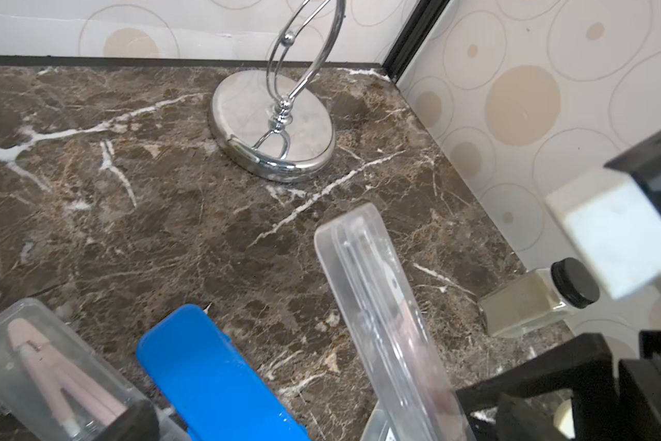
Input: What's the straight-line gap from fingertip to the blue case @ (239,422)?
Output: 16.1 cm
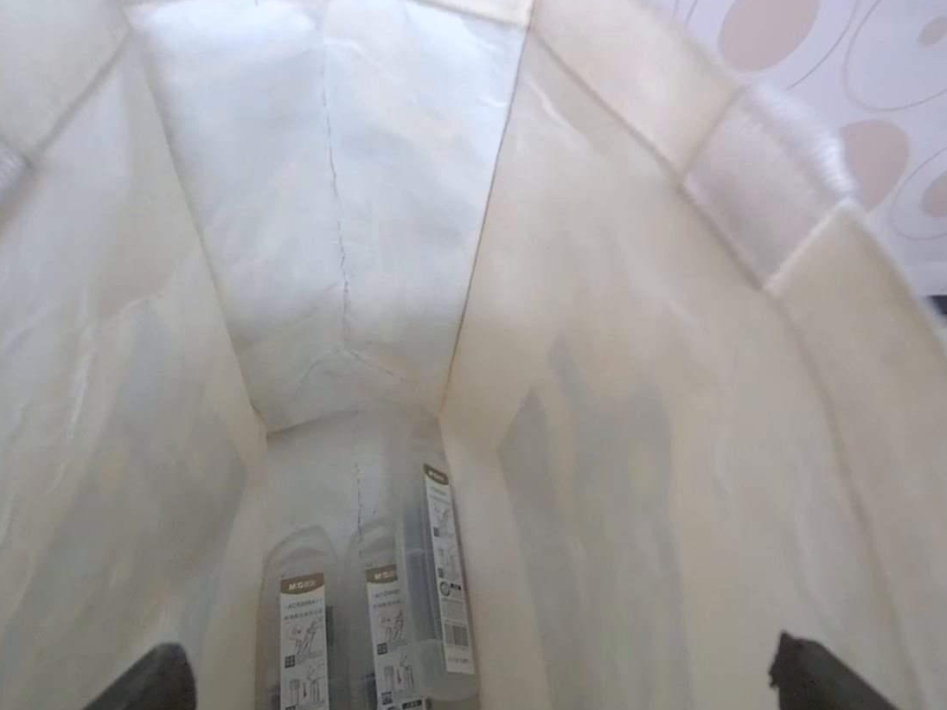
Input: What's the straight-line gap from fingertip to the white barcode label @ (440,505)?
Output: 26.4 cm
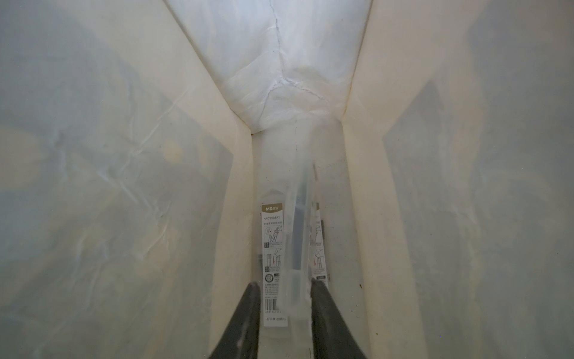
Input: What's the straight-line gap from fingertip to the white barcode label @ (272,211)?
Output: 13.0 cm
